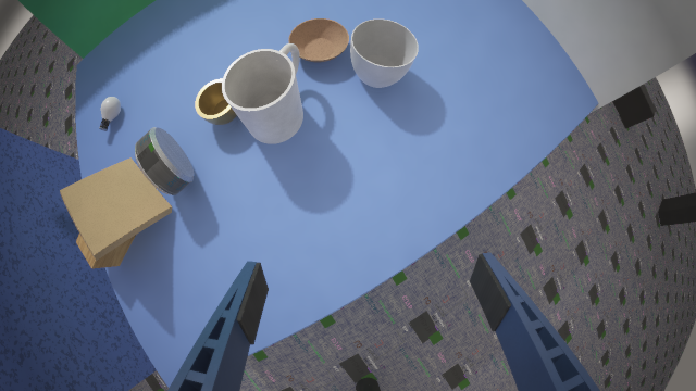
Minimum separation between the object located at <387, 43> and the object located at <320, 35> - 1.1 cm
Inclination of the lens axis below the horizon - 81 degrees
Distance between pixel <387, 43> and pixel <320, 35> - 10.3 cm
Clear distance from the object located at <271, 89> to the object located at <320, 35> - 1.3 cm
